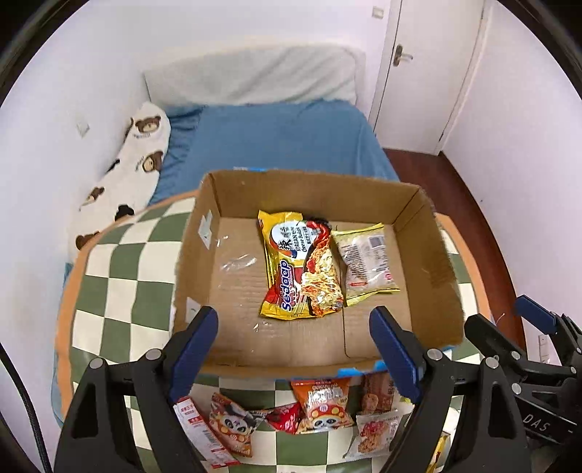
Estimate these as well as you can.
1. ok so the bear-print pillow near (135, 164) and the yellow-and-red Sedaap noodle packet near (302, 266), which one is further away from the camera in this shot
The bear-print pillow.
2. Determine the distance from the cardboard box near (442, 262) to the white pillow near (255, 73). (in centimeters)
158.4 centimeters.
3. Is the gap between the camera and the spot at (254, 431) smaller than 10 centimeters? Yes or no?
No.
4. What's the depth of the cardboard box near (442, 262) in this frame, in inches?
10.6 inches.
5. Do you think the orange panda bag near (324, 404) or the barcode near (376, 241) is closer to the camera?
The orange panda bag.
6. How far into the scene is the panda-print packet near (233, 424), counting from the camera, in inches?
8.9 inches.
